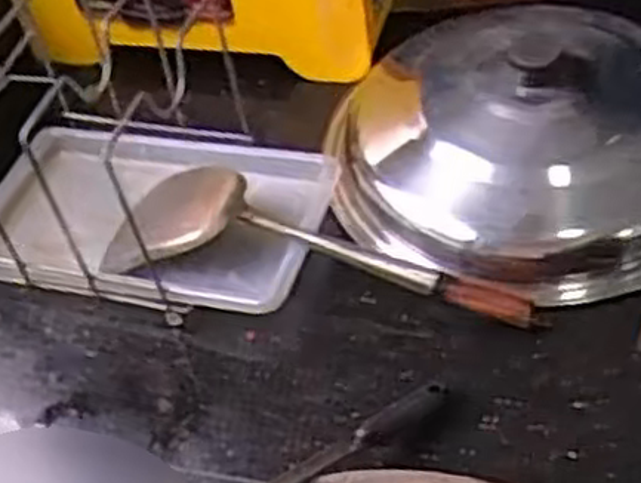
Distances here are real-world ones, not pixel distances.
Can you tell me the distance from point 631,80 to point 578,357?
0.280 m

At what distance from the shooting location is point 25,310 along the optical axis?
0.752m

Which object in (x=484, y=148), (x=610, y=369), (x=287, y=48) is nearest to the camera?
(x=610, y=369)

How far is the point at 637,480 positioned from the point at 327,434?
195 mm

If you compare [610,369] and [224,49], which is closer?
[610,369]

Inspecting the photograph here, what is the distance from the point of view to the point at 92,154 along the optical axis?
84.8 centimetres

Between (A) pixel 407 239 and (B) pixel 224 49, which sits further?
(B) pixel 224 49

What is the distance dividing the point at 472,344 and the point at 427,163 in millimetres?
153

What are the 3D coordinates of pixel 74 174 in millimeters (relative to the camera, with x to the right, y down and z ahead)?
(-198, -54, 838)

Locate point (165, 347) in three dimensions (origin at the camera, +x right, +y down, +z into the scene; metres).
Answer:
(-0.109, 0.074, 0.715)

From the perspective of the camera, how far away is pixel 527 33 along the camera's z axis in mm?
796

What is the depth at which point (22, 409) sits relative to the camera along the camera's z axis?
27.36 inches

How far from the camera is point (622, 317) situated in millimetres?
681

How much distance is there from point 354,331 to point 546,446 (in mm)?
163

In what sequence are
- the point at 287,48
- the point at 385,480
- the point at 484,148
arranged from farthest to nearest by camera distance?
the point at 287,48 > the point at 484,148 > the point at 385,480

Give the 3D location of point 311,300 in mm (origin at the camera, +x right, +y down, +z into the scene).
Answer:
(-6, 42, 732)

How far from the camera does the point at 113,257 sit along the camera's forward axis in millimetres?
737

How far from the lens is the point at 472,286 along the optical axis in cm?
68.5

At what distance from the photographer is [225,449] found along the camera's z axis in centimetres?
64.9

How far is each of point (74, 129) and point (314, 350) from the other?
30.4 centimetres

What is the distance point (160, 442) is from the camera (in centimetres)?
66.2

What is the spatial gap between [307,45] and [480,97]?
0.190 meters
